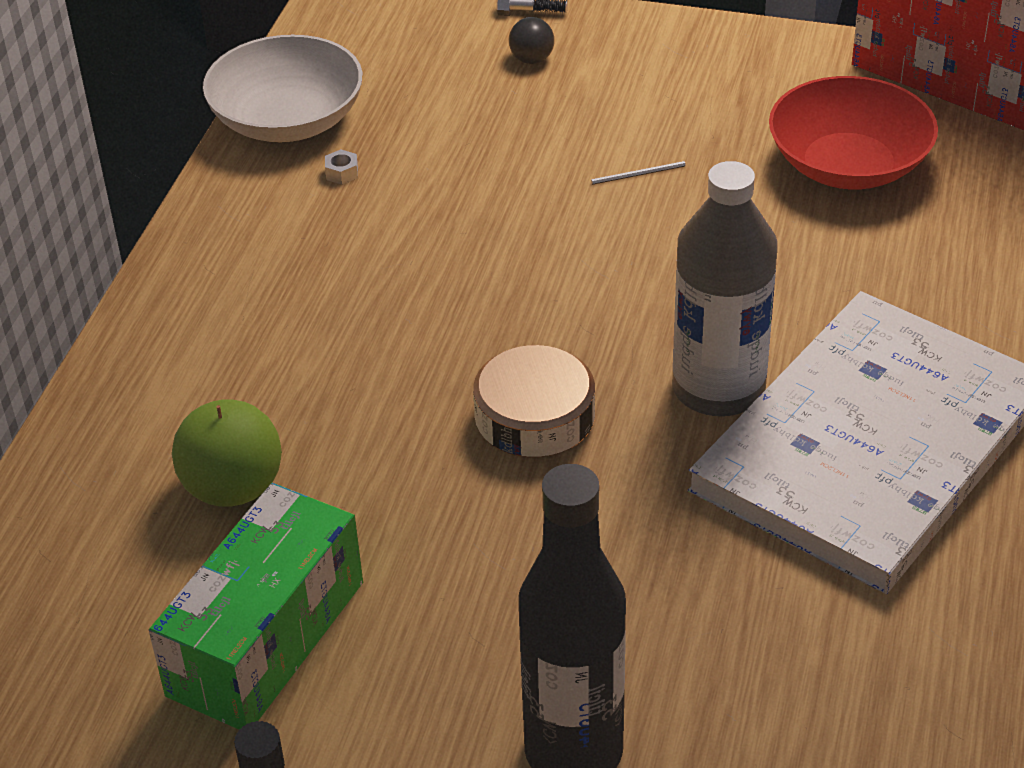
depth of the spot at column 721, row 411: 1.39 meters.
Euclidean the ball at column 531, row 40–the bowl at column 852, row 131: 0.28 meters.
closer one (the ball at column 531, row 40, the box at column 257, row 606): The box.
the bowl at column 852, row 131 depth value: 1.62 meters.
viewer distance to the can at column 534, row 401: 1.36 meters.
less depth (the spot at column 795, row 74 vs the spot at column 2, row 664): The spot at column 2, row 664.
real distance the spot at column 721, row 411 to the spot at column 294, row 22: 0.62 meters.
